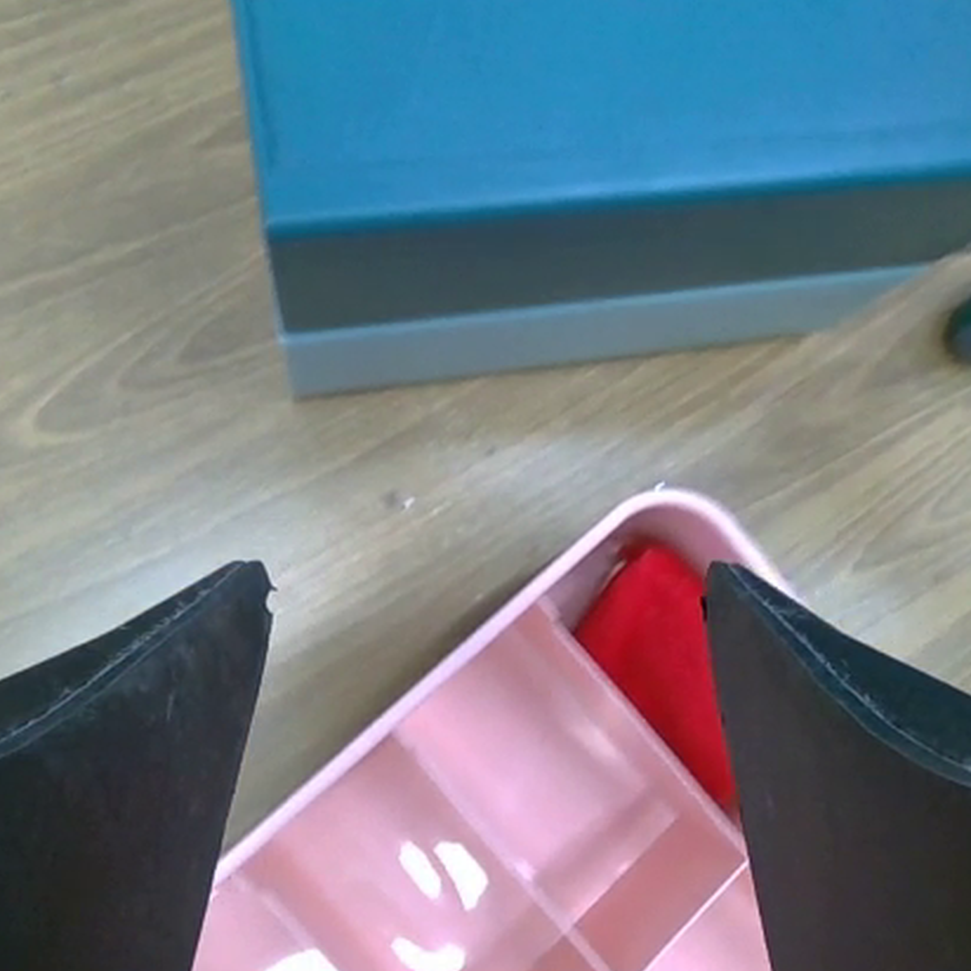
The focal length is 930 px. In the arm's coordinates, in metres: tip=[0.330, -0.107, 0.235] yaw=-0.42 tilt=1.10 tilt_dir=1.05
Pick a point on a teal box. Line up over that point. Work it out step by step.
Teal box: pixel (569, 123)
Going straight down, the gripper lands at: (399, 631)
Error right in the image ≈ 0.030 m
Error up in the image ≈ 0.117 m
Image right, in the arm's axes = (cos(yaw), sin(yaw)) = (cos(-0.42), sin(-0.42)) = (0.913, -0.408)
Image up, in the arm's axes = (-sin(yaw), cos(yaw)) = (0.408, 0.913)
Move = error right * image right + error up * image up = 0.030 * (0.913, -0.408) + 0.117 * (0.408, 0.913) = (0.075, 0.095) m
Goal = tip + move = (0.330, -0.107) + (0.075, 0.095) = (0.405, -0.012) m
Distance to move = sqrt(0.075^2 + 0.095^2) = 0.121 m
Lined up before the move (within 0.02 m)? 0.121 >= 0.02, so no
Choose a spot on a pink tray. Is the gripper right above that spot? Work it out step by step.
Pink tray: pixel (505, 854)
Going straight down, the gripper lands at: (399, 631)
Error right in the image ≈ 0.042 m
Error up in the image ≈ -0.084 m
Image right, in the arm's axes = (cos(yaw), sin(yaw)) = (cos(-0.42), sin(-0.42)) = (0.913, -0.408)
Image up, in the arm's axes = (-sin(yaw), cos(yaw)) = (0.408, 0.913)
Move = error right * image right + error up * image up = 0.042 * (0.913, -0.408) + (-0.084) * (0.408, 0.913) = (0.004, -0.094) m
Goal = tip + move = (0.330, -0.107) + (0.004, -0.094) = (0.334, -0.201) m
Distance to move = sqrt(0.004^2 + (-0.094)^2) = 0.094 m
Lined up (within 0.02 m)? 0.094 >= 0.02, so no
